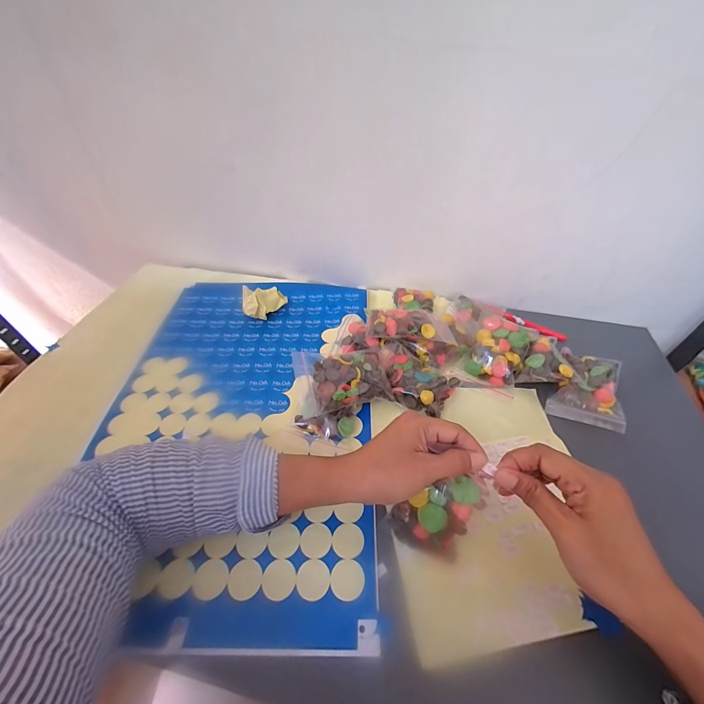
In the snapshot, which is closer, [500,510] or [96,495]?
[96,495]

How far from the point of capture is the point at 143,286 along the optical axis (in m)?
0.52

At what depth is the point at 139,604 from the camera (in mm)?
256

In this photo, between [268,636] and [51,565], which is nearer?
[51,565]

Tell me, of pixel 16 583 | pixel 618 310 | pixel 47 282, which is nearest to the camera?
pixel 16 583

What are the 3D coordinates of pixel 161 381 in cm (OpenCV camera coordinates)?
(-24.0, 3.7, 40.5)

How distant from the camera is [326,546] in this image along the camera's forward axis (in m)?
0.29

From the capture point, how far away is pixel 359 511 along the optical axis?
0.31 metres

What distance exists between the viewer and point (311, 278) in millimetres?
565

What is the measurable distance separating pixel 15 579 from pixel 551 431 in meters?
0.45

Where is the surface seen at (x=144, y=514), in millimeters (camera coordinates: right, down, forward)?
(-161, 126, 248)

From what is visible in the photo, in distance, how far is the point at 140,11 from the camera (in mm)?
502

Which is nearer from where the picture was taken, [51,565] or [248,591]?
[51,565]

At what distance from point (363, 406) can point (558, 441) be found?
8.53 inches

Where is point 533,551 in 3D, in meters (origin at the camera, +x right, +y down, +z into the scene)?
(0.162, 0.179, 0.287)

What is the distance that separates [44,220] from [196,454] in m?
0.60

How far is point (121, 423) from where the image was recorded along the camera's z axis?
365mm

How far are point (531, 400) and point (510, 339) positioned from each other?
79mm

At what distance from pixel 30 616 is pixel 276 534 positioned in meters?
0.17

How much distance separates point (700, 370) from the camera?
43.9 centimetres

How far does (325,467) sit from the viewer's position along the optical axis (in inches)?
10.39

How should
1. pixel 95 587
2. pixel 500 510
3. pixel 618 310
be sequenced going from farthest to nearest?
pixel 618 310, pixel 500 510, pixel 95 587

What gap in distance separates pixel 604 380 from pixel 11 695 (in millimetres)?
523
